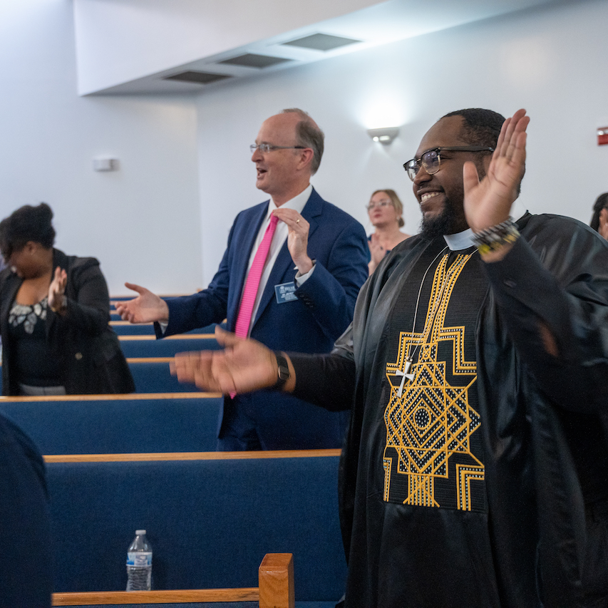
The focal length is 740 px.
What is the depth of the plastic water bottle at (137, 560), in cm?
203.1
